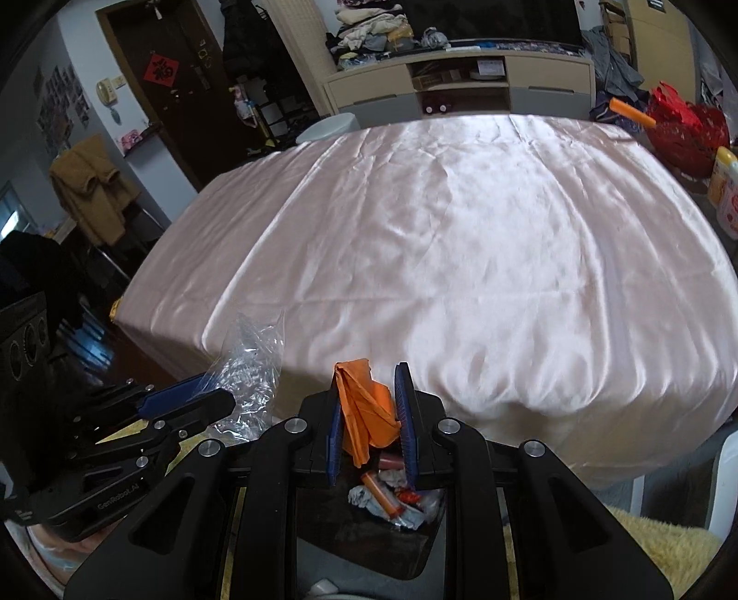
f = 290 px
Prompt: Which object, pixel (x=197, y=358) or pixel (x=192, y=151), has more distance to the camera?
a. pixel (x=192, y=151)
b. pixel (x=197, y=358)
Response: a

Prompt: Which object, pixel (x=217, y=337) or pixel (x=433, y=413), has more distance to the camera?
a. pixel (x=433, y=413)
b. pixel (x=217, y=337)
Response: b

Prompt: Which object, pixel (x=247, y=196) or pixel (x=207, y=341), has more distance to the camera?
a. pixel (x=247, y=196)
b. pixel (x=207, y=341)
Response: a

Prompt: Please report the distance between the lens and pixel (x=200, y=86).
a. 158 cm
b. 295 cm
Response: a

